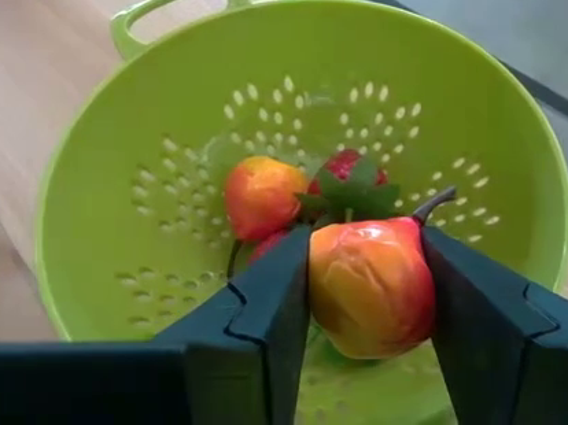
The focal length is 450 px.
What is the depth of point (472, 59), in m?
0.155
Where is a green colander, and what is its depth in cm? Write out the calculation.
Position in the image: (512, 151)
Opposite edges: (48, 174), (541, 113)
Size in the image = √((541 − 48)² + (174 − 113)²) = 497 px
Real size ≈ 14.9 cm
Depth = focal length × real size / size in the image = 450 × 14.9 / 497 = 13.5 cm
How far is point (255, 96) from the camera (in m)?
0.189
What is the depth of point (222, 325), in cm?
6.1
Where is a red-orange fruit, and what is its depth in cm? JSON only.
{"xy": [368, 284], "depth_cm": 8.5}
